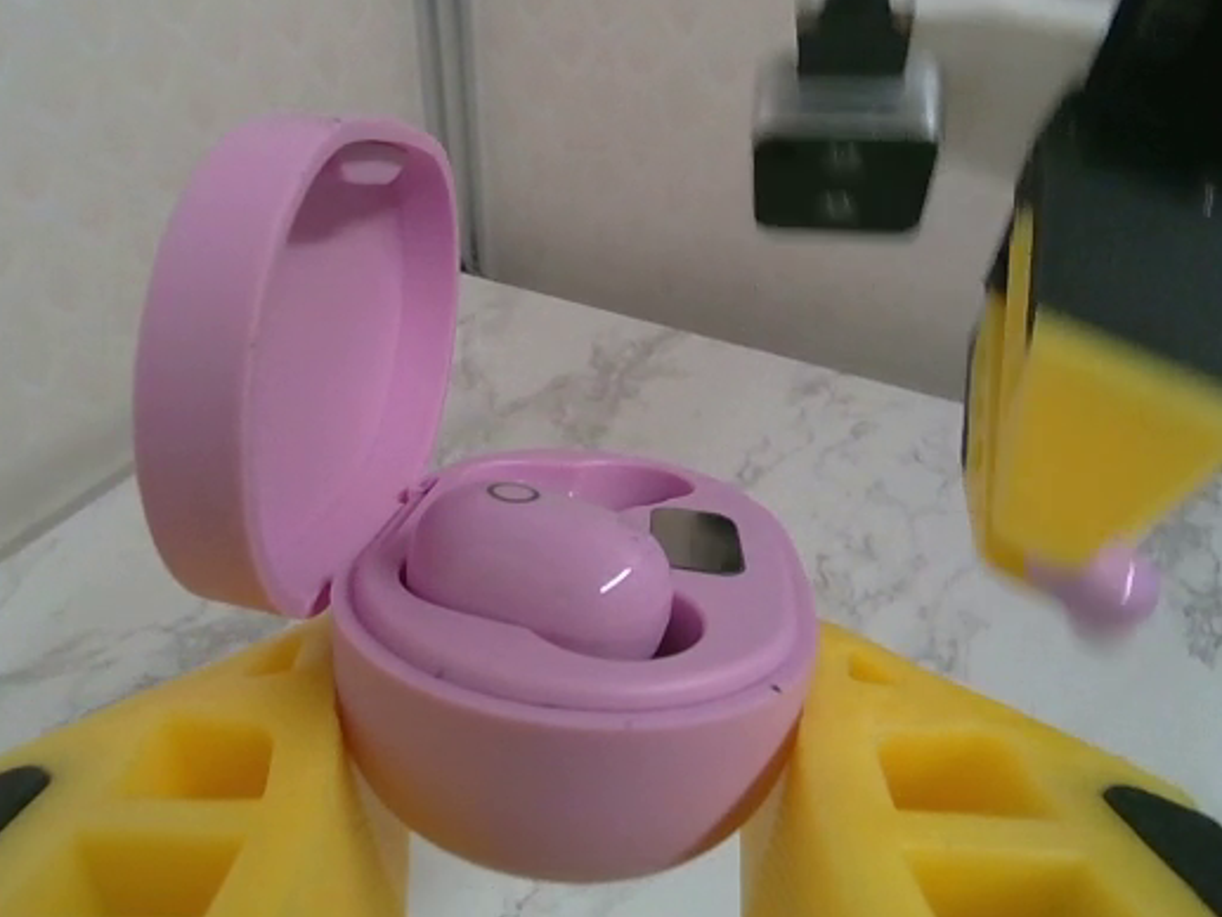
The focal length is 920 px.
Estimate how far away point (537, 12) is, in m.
0.747
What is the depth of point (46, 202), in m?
0.522
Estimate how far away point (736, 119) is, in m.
0.707
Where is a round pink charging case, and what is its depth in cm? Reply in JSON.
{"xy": [303, 284], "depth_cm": 8.2}
